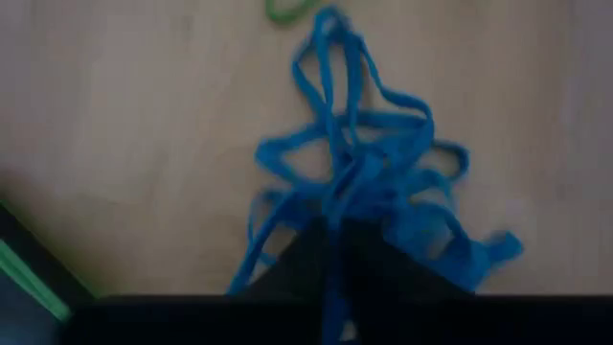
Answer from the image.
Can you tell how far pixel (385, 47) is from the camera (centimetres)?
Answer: Close to 13.6 centimetres.
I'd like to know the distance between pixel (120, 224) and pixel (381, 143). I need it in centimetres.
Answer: About 11.7 centimetres.
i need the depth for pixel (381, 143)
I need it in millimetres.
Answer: Maybe 126 millimetres.
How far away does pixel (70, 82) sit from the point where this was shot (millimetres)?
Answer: Around 144 millimetres.
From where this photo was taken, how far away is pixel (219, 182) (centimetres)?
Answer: Around 13.3 centimetres.
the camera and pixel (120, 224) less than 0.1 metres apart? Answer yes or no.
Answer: no
